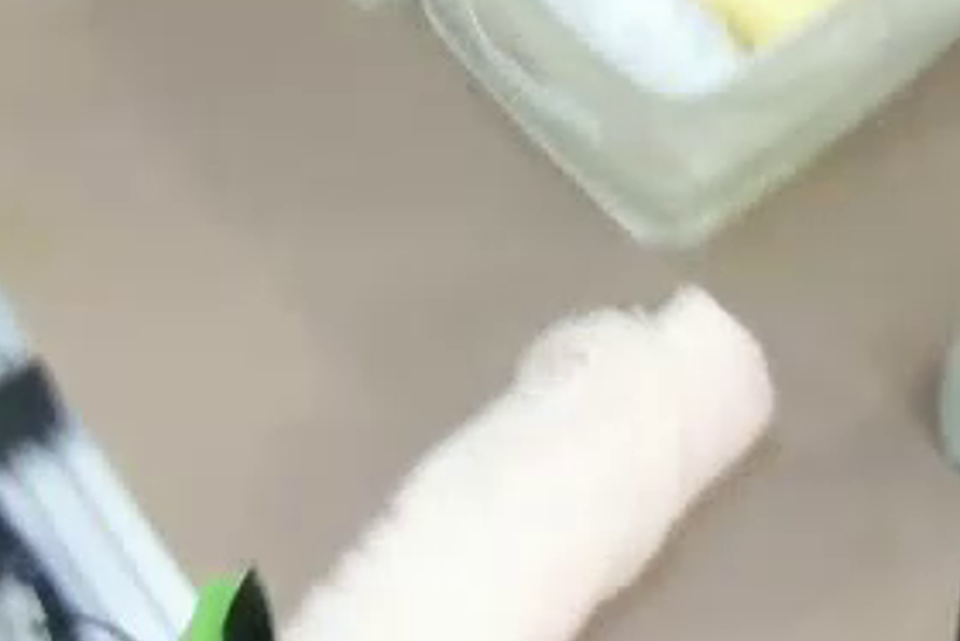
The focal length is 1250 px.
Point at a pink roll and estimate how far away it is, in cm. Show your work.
Location: (533, 529)
Edge pixels: (443, 439), (617, 594)
Size in the image = sqrt((617 - 443)**2 + (594 - 439)**2) = 233 px
Real size ~ 9.9 cm
Depth = focal length * real size / size in the image = 1250 * 9.9 / 233 = 53.1 cm
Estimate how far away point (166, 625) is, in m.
0.669
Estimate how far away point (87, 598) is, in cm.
67.7
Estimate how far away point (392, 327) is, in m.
0.614
